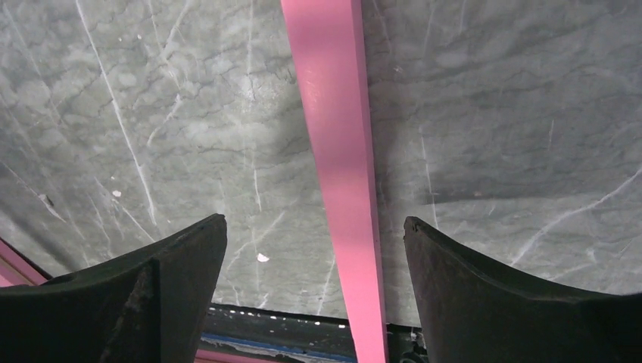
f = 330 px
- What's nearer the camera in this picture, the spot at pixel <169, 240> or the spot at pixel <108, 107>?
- The spot at pixel <169, 240>.
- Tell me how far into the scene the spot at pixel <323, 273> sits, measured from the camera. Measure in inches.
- 8.7 in.
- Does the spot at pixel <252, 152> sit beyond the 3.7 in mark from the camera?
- Yep.
